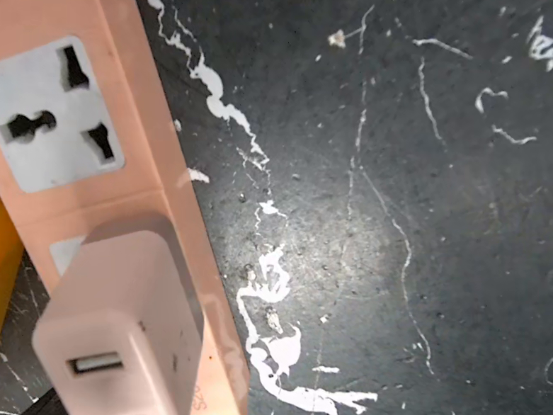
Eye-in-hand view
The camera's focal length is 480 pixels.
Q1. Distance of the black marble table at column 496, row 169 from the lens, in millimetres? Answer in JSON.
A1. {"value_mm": 165}

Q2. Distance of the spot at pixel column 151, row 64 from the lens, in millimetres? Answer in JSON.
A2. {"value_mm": 137}

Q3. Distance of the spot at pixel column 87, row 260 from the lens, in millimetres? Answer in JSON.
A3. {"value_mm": 110}

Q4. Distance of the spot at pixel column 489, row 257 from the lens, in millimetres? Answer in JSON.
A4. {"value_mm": 178}

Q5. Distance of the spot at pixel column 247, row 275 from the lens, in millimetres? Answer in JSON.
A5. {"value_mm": 177}

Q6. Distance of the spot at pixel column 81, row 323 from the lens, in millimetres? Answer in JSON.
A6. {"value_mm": 91}

